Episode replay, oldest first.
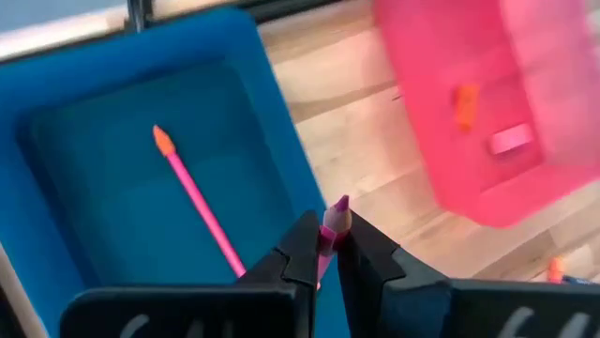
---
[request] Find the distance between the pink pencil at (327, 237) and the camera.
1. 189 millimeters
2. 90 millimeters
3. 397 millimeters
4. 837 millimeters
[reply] 2
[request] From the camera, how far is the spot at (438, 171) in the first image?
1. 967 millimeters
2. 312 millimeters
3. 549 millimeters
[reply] 2
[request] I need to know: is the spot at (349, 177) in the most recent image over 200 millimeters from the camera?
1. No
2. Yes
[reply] 2
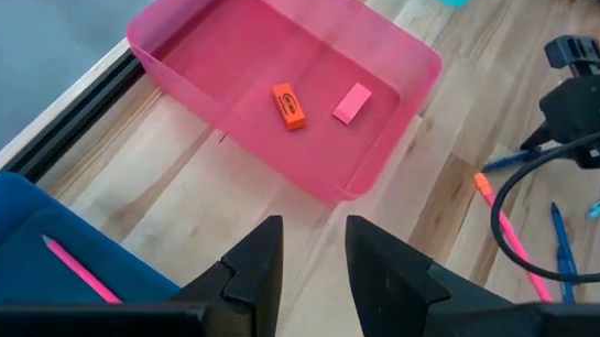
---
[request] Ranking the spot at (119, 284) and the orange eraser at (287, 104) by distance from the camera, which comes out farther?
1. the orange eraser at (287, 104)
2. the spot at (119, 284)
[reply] 1
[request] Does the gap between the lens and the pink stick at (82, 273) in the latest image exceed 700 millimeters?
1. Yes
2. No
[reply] 2
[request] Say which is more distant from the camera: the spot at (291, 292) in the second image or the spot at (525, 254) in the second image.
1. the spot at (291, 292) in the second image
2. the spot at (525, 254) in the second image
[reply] 2
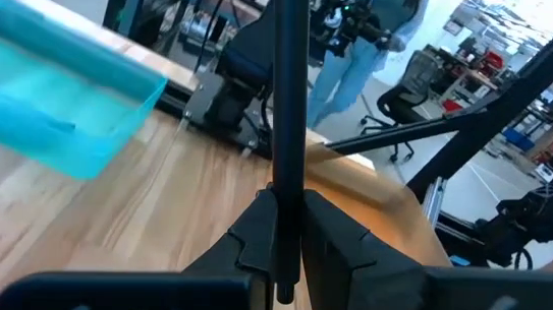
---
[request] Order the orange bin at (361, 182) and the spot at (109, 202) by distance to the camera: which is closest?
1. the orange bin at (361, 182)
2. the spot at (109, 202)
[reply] 2
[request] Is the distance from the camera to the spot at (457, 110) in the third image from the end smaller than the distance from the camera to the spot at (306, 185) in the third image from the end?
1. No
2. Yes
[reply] 1
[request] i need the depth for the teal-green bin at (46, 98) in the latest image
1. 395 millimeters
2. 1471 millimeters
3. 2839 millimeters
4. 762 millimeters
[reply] 1
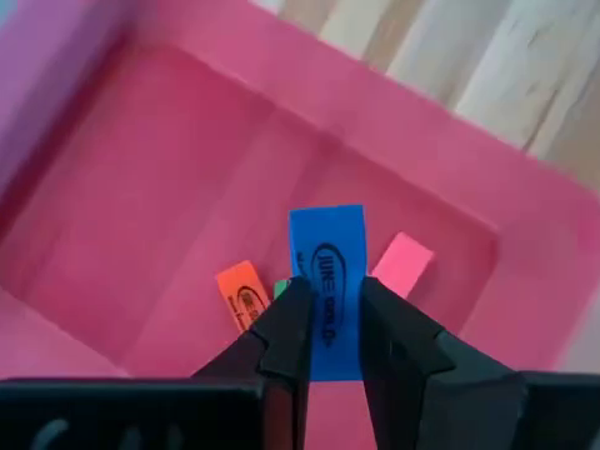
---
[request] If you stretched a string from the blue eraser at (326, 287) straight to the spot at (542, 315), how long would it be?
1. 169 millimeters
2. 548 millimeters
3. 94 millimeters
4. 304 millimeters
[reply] 1
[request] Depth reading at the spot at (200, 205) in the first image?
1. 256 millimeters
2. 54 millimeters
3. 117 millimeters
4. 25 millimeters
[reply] 1
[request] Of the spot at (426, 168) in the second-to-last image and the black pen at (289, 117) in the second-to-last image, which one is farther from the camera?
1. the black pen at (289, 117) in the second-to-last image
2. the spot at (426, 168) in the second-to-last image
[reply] 2
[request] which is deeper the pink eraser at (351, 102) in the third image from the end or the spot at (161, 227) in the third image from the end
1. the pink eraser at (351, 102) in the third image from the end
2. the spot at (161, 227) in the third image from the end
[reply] 1
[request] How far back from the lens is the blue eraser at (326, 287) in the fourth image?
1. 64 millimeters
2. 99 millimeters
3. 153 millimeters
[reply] 2
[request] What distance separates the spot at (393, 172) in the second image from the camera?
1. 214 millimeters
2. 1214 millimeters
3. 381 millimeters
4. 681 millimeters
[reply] 3
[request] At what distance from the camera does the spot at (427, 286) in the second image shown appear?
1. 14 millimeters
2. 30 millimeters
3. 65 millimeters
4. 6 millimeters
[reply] 3
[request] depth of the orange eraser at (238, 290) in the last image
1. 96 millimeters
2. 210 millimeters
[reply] 2
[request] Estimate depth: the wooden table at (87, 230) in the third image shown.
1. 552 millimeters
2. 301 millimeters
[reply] 2
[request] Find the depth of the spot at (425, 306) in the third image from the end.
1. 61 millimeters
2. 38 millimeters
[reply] 1
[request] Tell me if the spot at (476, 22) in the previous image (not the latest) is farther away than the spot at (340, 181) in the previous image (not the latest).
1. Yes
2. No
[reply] 1
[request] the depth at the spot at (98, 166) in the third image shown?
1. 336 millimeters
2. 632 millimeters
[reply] 1
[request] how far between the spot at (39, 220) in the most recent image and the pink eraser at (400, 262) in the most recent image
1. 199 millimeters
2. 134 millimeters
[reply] 1
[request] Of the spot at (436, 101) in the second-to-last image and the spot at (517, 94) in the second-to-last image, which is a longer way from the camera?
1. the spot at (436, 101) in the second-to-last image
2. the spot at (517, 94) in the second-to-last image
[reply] 1
